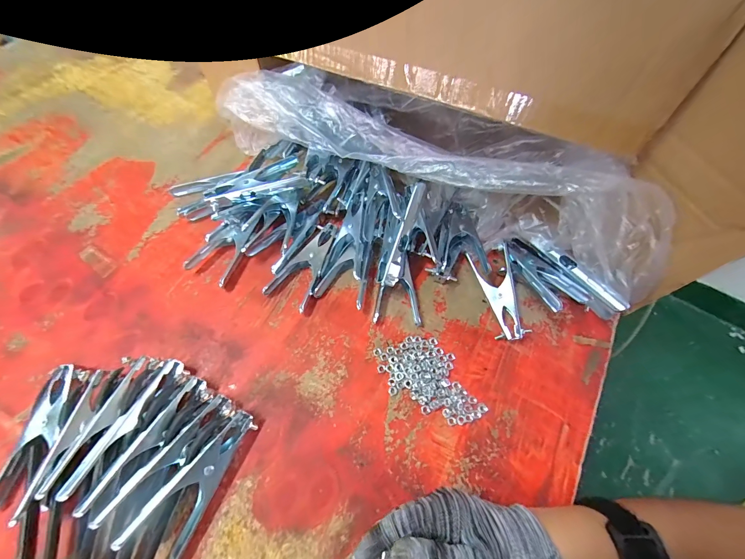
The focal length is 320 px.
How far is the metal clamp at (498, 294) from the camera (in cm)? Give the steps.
Endpoints: (504, 244), (528, 333)
True span: about 12.4 cm
Apparent span = sqrt((528 - 504)^2 + (333 - 244)^2) = 92 px
Distance from the camera = focal length * true span / apparent span = 320 * 12.4 / 92 = 43.1 cm
